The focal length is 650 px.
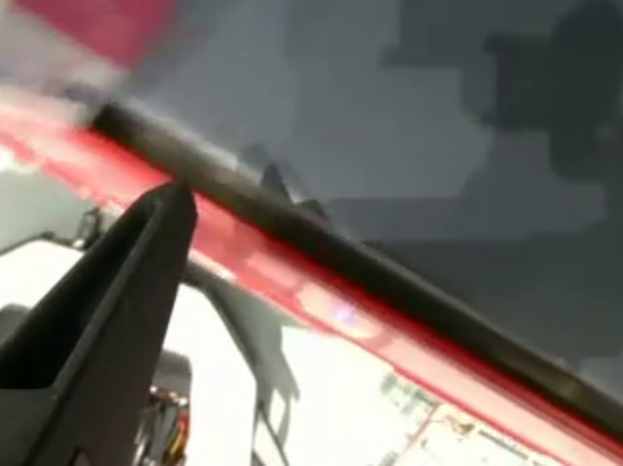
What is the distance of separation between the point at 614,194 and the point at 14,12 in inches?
5.28

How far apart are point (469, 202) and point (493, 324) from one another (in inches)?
1.25

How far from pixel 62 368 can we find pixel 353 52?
0.104 meters

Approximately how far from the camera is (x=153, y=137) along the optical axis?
168 millimetres

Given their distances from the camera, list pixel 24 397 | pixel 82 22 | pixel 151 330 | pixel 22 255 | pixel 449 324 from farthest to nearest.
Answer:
pixel 22 255 → pixel 449 324 → pixel 82 22 → pixel 151 330 → pixel 24 397

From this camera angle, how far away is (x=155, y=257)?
0.109 m

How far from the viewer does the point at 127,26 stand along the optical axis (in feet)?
0.502

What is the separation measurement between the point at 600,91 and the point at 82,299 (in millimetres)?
128

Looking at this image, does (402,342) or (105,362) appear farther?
(402,342)

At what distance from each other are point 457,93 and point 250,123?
0.169 feet

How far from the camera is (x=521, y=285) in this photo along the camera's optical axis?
0.158 metres

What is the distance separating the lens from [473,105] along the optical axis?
0.157 meters

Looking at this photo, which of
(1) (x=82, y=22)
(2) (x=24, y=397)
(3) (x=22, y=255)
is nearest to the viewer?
(2) (x=24, y=397)

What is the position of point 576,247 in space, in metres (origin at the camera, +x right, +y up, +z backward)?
(0.065, -0.004, -0.156)

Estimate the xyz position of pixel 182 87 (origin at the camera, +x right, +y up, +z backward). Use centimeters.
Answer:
(-3.1, 3.5, -16.3)

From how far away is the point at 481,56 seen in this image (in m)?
0.157

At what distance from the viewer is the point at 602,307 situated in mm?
156

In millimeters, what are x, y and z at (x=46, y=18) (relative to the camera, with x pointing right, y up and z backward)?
(-49, 40, -127)

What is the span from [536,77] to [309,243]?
0.071m

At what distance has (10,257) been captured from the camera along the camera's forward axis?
0.953 m

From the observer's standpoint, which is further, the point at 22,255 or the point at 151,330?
the point at 22,255

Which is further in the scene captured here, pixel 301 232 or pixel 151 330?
pixel 301 232

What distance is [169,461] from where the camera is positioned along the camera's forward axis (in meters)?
0.968
